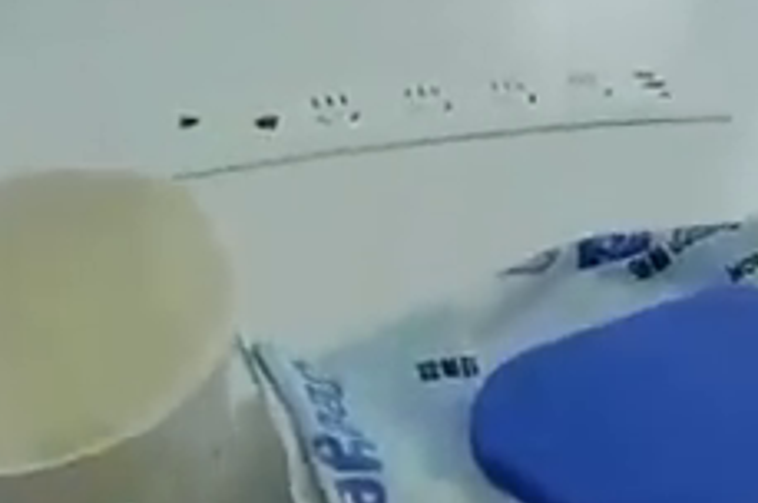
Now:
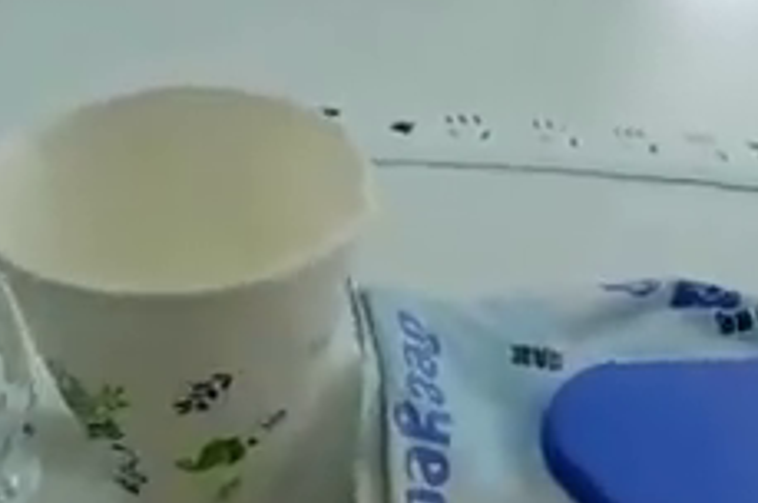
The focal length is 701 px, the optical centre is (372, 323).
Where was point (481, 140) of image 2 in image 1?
[351, 122]
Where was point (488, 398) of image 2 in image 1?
[407, 422]
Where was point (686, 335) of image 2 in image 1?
[604, 293]
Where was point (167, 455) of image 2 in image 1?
out of view
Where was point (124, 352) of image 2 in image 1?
out of view
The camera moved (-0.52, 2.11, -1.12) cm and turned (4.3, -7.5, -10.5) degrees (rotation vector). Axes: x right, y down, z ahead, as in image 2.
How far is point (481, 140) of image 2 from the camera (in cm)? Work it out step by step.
Match in image 1: (351, 122)
Lens distortion: small
Without the rotation = (351, 122) rotated by (-4.3, 7.5, 10.5) degrees = (474, 184)
Shift in y = 184 - 140 = 44 px
Pixels from centre = 184 - 323 = -139 px
Depth = (focal length * move down - pixels from centre * move ahead) / shift = (701 * 2.11 - (-139) * (-1.12)) / 44 = (1479.11 - 155.68) / 44 = 1323.43 / 44 = 30.1 cm
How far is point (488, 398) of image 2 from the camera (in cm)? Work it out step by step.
Match in image 1: (407, 422)
Lens distortion: small
Without the rotation = (407, 422) rotated by (-4.3, 7.5, 10.5) degrees = (477, 491)
Shift in y = 491 - 398 = 93 px
Pixels from centre = 491 - 323 = 168 px
Depth = (focal length * move down - pixels from centre * move ahead) / shift = (701 * 2.11 - 168 * (-1.12)) / 93 = (1479.11 - (-188.16)) / 93 = 1667.27 / 93 = 17.9 cm
